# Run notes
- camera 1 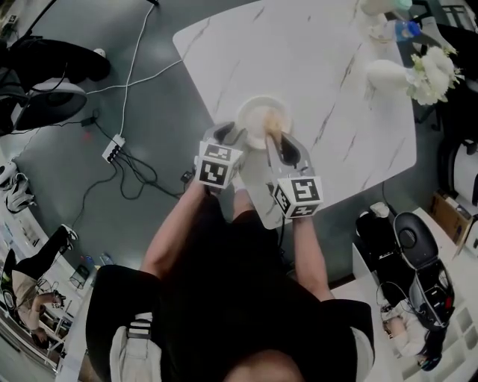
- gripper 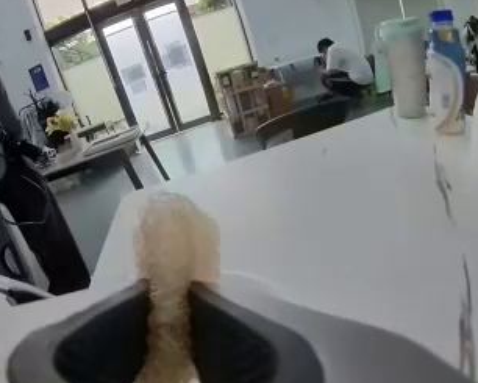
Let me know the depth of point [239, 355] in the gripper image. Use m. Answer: Approx. 0.07 m.
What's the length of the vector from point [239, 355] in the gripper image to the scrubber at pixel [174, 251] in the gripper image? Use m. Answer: Approx. 0.05 m.
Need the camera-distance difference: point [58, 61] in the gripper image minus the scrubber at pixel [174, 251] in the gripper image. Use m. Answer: Approx. 2.90 m.
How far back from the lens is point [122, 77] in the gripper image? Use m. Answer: Approx. 3.51 m.
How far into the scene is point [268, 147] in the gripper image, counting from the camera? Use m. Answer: Approx. 1.29 m.
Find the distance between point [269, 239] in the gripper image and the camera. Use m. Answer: Approx. 0.26 m.
